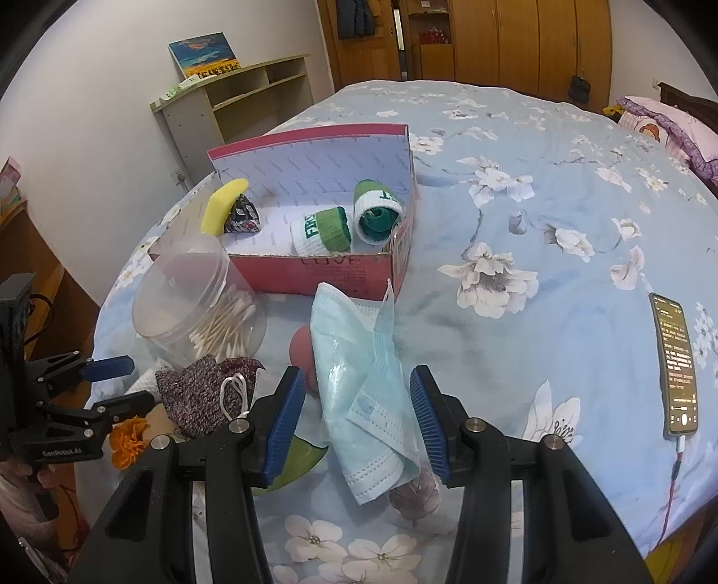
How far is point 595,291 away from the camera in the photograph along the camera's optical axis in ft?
0.63

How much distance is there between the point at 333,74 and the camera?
249.4 centimetres

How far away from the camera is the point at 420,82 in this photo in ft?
3.13

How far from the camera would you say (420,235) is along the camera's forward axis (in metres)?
0.25

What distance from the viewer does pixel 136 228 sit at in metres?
1.05

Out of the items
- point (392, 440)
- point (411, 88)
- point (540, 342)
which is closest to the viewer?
point (392, 440)

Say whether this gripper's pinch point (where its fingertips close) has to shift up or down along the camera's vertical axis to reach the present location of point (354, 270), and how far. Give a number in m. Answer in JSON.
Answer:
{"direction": "up", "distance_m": 0.059}

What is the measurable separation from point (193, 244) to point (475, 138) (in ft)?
1.60

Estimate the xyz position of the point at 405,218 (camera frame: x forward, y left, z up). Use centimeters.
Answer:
(20.0, -3.5, 6.3)

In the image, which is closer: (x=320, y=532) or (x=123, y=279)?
(x=320, y=532)

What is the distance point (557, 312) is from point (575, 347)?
0.111 feet

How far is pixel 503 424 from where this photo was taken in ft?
0.46

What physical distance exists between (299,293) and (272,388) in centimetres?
9.9

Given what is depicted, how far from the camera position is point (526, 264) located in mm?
214

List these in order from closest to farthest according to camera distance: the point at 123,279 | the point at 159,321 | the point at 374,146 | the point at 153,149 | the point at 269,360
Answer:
the point at 159,321 < the point at 269,360 < the point at 374,146 < the point at 123,279 < the point at 153,149

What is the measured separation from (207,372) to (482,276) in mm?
210

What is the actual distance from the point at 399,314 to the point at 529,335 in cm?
10.1

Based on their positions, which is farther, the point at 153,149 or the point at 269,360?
the point at 153,149

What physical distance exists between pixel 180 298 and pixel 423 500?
195 mm

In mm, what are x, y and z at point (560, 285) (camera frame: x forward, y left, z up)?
(199, -179, 15)

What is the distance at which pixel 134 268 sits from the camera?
316 millimetres

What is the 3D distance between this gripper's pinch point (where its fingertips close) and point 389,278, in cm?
8.6

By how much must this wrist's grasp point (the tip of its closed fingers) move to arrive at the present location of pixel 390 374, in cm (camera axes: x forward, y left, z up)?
(1.7, -1.6, -0.3)

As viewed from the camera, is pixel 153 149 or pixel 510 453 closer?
pixel 510 453

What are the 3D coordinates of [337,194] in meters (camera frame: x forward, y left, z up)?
(0.325, 0.028, 0.134)

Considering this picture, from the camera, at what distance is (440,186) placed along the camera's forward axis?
30.3 cm

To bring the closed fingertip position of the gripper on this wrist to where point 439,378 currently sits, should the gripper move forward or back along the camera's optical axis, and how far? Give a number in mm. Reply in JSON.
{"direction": "forward", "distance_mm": 40}
